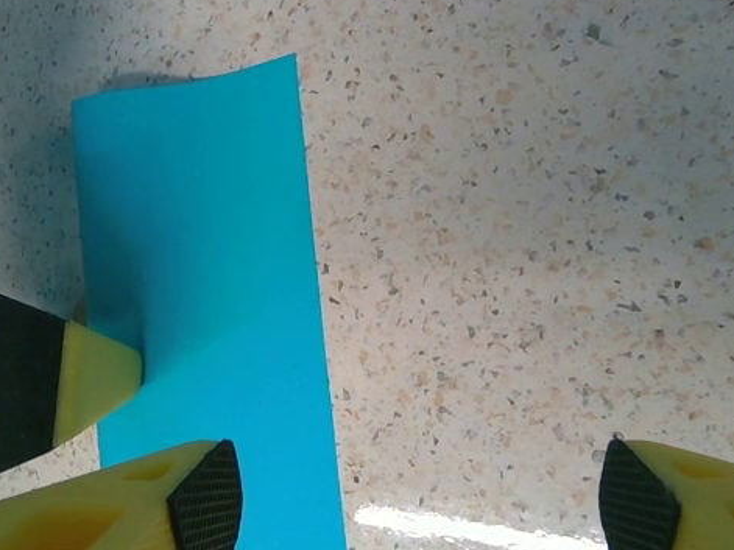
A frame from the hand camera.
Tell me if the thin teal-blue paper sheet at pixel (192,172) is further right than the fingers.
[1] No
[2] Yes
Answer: 1
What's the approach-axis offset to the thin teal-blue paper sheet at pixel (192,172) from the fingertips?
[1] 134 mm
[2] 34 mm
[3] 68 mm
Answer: 1
